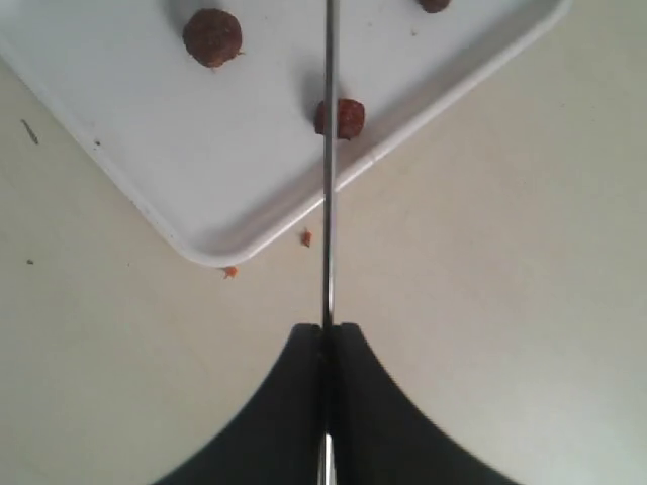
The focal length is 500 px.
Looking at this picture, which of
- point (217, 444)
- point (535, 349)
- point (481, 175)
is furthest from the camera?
point (535, 349)

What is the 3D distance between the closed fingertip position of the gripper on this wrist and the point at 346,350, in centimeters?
2.2

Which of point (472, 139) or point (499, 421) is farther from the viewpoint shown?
point (499, 421)

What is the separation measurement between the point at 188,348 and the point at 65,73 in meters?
0.162

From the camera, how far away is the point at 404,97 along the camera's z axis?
0.900 ft

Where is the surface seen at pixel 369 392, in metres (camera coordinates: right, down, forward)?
(0.008, 0.029, 0.085)

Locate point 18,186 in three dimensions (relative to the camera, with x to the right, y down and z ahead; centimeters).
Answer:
(-15.9, -1.9, 26.5)

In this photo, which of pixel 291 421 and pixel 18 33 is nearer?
pixel 291 421

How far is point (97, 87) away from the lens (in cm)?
25.7

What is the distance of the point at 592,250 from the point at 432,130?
0.413 feet

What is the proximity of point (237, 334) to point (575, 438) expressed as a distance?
0.234m

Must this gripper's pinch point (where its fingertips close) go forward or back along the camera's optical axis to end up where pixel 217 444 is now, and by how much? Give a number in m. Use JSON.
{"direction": "back", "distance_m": 0.049}

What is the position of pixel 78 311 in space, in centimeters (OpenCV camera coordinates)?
(-13.6, 5.0, 28.1)

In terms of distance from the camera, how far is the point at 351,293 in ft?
0.970

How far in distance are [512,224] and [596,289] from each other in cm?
7.1

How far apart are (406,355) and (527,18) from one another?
0.667 ft

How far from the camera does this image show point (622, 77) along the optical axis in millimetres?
287

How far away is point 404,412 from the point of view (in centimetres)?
7.9

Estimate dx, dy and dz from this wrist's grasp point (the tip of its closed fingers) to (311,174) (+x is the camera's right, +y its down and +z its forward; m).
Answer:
(-0.007, -0.060, 0.156)

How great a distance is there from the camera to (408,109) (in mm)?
274

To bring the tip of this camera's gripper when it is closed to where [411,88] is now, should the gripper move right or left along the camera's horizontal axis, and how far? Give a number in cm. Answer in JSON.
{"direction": "right", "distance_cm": 4.8}

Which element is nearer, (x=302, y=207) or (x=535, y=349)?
(x=302, y=207)

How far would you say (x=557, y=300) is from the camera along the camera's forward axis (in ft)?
1.019

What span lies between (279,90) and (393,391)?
20.9 centimetres

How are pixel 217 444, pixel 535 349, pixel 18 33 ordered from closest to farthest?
1. pixel 217 444
2. pixel 18 33
3. pixel 535 349

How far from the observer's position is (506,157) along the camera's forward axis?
0.289 meters

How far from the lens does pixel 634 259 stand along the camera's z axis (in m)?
0.310
